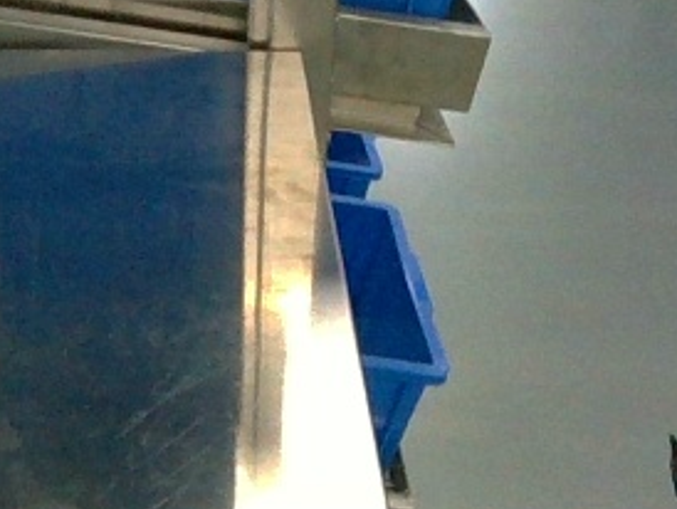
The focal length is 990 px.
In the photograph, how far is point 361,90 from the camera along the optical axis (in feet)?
2.714

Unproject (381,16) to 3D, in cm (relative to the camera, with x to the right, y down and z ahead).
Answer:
(3.3, -19.2, 80.7)

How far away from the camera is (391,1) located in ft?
2.697

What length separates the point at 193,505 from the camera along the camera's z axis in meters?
0.362

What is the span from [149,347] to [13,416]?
2.75 inches

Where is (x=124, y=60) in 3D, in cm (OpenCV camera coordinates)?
(-15.8, -14.3, 71.6)

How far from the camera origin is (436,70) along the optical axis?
0.825 meters

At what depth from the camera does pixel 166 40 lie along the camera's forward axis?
748mm

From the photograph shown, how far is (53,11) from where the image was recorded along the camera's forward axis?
0.751 m

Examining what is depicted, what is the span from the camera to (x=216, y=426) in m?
0.398

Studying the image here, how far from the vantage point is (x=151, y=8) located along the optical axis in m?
0.759

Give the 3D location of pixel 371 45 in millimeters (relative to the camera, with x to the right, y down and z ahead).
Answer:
(25, -168, 806)

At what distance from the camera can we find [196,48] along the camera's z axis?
0.747 m
